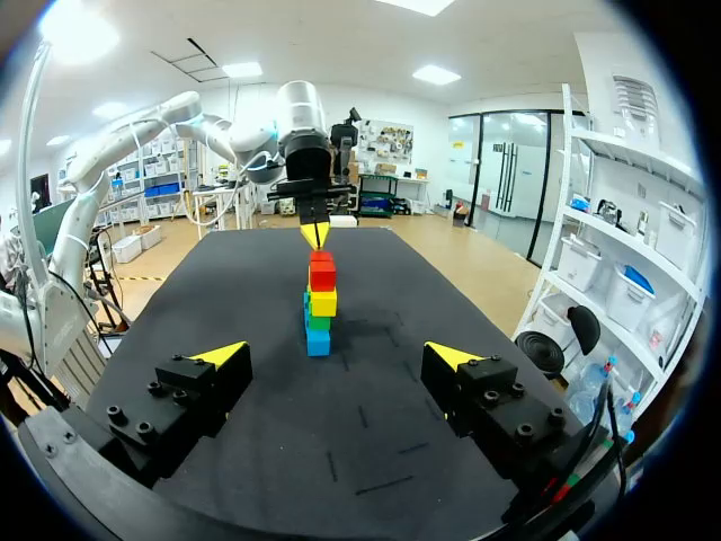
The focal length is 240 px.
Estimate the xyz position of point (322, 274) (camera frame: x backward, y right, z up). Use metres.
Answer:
(-0.295, -0.027, -0.016)

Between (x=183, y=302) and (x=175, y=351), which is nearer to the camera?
(x=175, y=351)

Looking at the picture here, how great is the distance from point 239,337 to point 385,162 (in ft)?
15.514

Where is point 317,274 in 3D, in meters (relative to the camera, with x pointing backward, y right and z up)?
(-0.294, -0.034, -0.016)

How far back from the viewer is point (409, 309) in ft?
1.415

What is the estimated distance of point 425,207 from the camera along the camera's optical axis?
4.719 meters

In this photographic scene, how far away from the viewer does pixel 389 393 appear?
258 millimetres

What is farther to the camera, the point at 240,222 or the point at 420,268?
the point at 240,222

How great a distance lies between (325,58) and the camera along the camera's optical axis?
102.51 inches

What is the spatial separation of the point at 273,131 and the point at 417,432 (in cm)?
53.8

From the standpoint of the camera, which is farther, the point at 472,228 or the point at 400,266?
the point at 472,228

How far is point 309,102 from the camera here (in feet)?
1.246

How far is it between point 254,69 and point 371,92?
7.503ft

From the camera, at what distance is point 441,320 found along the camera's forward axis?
400 mm

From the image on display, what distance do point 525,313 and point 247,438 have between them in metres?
1.686

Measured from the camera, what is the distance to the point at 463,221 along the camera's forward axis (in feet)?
13.458

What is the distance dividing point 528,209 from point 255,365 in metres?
3.968

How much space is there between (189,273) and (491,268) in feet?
9.599

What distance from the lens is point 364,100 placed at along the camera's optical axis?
3865 mm

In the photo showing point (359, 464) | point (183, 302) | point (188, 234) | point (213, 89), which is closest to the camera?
point (359, 464)

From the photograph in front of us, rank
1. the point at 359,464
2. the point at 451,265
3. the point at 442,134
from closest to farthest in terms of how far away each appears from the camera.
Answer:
the point at 359,464, the point at 451,265, the point at 442,134

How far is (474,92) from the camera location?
3046mm

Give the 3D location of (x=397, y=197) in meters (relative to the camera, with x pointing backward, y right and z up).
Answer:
(-4.534, 1.045, 1.272)
